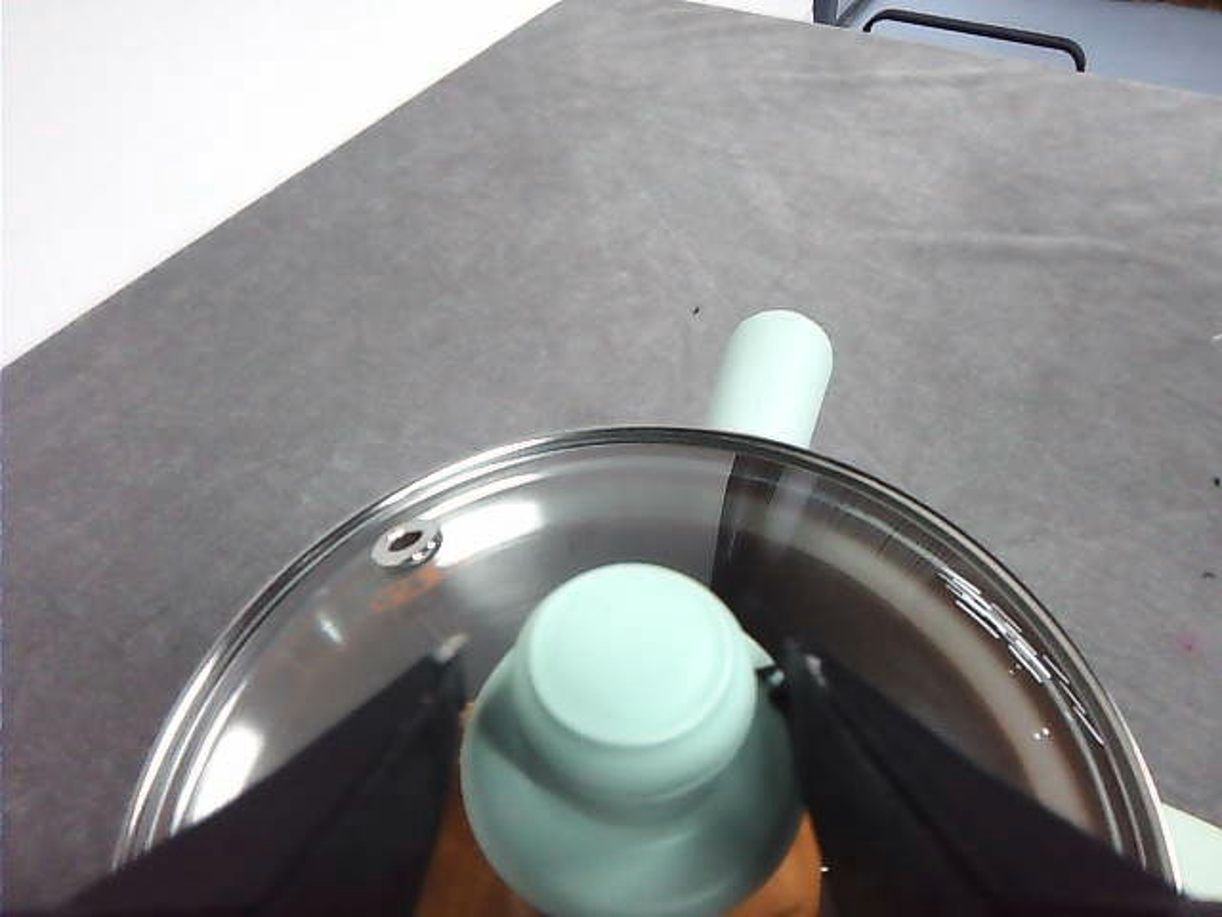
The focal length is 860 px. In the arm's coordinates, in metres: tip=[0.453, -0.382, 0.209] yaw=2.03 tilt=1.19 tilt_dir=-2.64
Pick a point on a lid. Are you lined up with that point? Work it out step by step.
Lid: at (821, 554)
Going straight down, the gripper lands at: (632, 667)
Error right in the image ≈ 0.035 m
Error up in the image ≈ 0.041 m
Image right, in the arm's axes = (cos(yaw), sin(yaw)) = (cos(2.03), sin(2.03)) = (-0.443, 0.896)
Image up, in the arm's axes = (-sin(yaw), cos(yaw)) = (-0.896, -0.443)
Move = error right · image right + error up · image up = 0.035 · (-0.443, 0.896) + 0.041 · (-0.896, -0.443) = (-0.052, 0.013) m
Target = tip + move = (0.453, -0.382) + (-0.052, 0.013) = (0.401, -0.369) m
Length of the move = √((-0.052)² + 0.013²) = 0.054 m
Lined up (within 0.02 m)? 0.054 ≥ 0.02, so no
